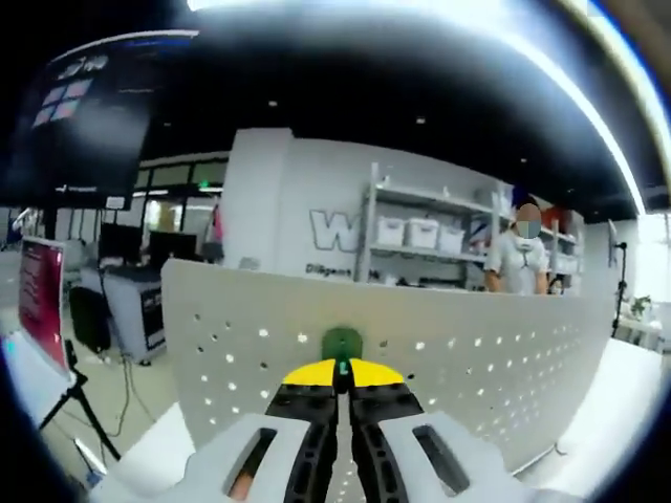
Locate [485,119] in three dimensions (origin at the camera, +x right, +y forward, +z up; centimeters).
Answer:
(165.3, 174.5, 153.2)

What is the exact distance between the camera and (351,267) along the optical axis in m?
2.656

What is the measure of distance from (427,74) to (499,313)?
7.276 ft

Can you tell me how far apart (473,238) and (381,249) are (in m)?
1.600

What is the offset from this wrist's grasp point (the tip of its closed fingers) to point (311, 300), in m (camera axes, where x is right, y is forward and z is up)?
(-0.014, 0.007, 0.024)

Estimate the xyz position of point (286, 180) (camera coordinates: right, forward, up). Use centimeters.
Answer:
(-64.3, 260.3, 93.6)

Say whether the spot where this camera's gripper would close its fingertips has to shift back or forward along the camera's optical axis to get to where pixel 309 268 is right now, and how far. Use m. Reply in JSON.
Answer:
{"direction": "forward", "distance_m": 2.510}

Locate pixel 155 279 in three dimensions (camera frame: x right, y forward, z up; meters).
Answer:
(-1.655, 1.510, -0.207)

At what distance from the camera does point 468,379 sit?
0.451ft

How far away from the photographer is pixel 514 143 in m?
1.904

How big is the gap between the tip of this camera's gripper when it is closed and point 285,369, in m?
0.042

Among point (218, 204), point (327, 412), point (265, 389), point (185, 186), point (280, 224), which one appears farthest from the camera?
point (185, 186)

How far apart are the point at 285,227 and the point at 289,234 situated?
0.303 feet

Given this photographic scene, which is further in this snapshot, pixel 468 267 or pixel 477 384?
pixel 468 267

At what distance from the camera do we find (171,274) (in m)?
0.129

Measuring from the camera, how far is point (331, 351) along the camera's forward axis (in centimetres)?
12.3

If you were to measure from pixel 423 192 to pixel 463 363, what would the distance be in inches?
86.68

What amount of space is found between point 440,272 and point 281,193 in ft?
7.356

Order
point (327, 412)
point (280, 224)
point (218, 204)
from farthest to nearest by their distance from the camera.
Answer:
point (280, 224)
point (218, 204)
point (327, 412)

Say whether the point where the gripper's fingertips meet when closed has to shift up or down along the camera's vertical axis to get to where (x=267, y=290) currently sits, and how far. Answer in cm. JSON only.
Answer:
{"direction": "up", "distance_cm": 2.9}

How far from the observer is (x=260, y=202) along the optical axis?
244.2 cm

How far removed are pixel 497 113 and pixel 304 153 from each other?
7.890ft

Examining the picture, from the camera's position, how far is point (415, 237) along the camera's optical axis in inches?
80.77

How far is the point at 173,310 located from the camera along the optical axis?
12.9cm

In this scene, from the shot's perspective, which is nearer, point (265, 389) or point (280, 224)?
point (265, 389)

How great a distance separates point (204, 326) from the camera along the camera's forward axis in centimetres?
13.0
